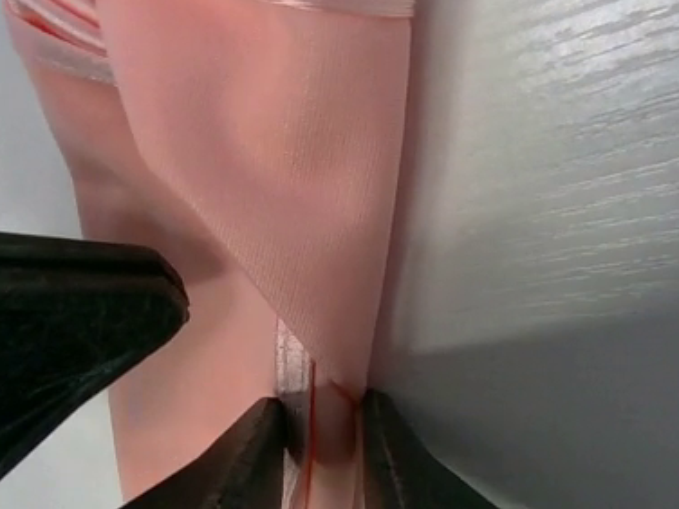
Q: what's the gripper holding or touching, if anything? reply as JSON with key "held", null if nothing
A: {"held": "pink satin-like fabric strip"}
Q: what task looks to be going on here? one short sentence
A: The gripper appears to be handling or folding a strip of pink fabric.
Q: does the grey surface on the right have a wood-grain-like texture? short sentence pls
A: Yes, the grey surface shows wood-grain-like streaks.
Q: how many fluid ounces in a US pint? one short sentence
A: A US pint is 16 US fluid ounces.
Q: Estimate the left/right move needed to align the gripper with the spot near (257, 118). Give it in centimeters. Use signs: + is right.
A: -1.0
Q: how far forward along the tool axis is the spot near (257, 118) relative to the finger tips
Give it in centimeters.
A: 2.0
